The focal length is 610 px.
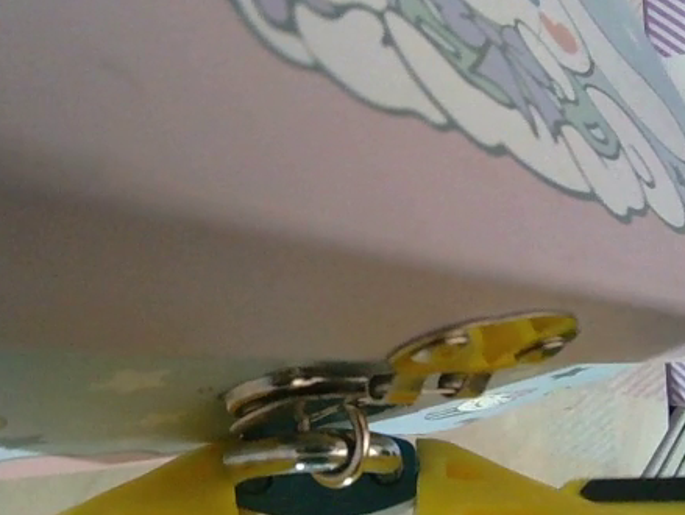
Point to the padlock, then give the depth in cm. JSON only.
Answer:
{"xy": [331, 481], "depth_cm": 7.6}

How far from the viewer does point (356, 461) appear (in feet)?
0.249

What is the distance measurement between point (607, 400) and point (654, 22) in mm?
370

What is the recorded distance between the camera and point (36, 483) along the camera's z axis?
0.140 meters

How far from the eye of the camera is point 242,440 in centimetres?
8.3

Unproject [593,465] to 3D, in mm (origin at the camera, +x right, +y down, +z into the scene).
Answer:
(172, 143, 427)

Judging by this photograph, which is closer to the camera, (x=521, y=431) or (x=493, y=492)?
(x=493, y=492)

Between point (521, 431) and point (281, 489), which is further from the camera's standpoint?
point (521, 431)

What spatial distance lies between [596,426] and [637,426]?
0.329 ft

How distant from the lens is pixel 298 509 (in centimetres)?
8.4

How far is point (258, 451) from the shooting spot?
77 millimetres

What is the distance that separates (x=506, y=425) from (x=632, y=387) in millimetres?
227

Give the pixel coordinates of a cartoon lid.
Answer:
[350, 39]

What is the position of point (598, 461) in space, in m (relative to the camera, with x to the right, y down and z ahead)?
(0.179, 0.143, 0.435)

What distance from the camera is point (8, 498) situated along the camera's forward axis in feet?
0.443

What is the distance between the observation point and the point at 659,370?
0.560 meters

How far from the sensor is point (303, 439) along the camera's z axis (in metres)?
0.076

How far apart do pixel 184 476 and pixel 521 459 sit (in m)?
0.297

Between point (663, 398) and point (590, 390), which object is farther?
point (663, 398)
